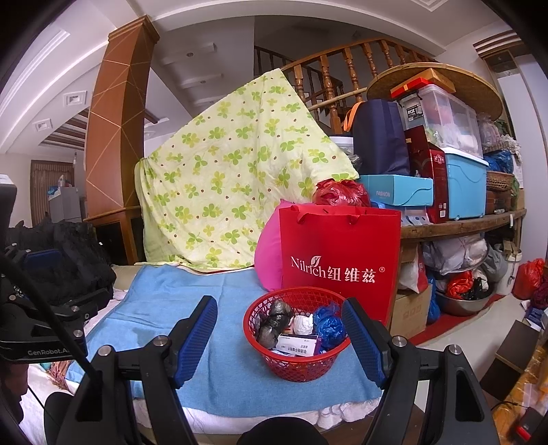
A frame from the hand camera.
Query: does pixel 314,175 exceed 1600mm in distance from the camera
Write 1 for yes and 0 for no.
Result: 0
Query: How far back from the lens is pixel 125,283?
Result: 924mm
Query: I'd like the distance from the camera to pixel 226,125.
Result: 1267mm
